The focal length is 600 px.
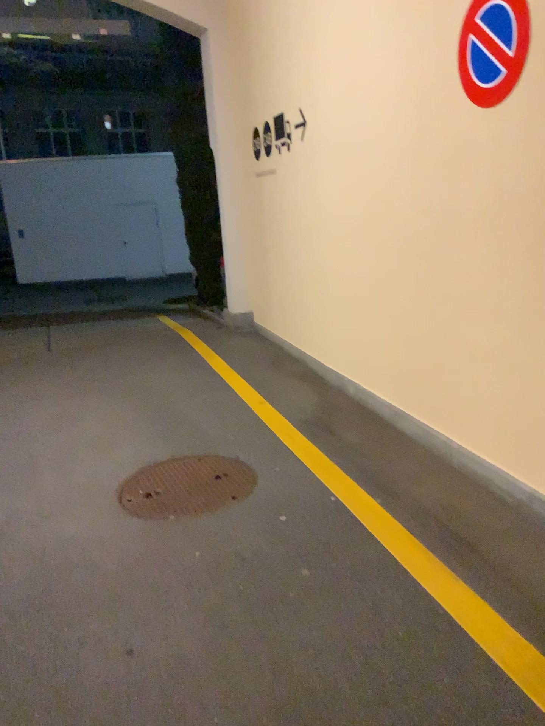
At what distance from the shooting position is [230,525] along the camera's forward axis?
2846 mm

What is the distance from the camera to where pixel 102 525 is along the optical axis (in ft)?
9.61

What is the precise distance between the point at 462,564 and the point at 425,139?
6.82 feet

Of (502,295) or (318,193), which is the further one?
(318,193)

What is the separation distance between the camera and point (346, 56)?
3.86m

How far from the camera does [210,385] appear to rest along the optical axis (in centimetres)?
496

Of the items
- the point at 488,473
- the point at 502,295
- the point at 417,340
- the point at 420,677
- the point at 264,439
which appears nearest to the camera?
the point at 420,677

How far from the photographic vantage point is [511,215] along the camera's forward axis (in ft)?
8.40

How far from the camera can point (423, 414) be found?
3.60 metres

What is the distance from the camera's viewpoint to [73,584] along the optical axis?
96.8 inches

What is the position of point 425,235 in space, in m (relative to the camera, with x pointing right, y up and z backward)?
(0.84, 0.65, -3.26)

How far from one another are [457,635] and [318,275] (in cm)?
330

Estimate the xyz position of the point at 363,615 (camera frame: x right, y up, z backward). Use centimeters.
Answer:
(33, -93, -215)

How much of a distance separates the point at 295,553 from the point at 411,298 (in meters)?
1.68

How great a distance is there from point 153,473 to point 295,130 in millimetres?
3067

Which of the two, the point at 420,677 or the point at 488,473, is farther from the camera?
the point at 488,473

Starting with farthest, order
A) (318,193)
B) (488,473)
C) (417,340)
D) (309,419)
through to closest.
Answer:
(318,193)
(309,419)
(417,340)
(488,473)

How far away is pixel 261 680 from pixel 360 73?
3362 mm

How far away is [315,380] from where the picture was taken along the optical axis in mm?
4961

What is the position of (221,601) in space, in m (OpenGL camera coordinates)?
(-0.19, -0.94, -2.29)

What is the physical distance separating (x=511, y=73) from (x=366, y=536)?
6.67 ft

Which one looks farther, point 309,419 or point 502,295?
point 309,419

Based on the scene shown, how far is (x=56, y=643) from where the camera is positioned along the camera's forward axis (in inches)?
83.5
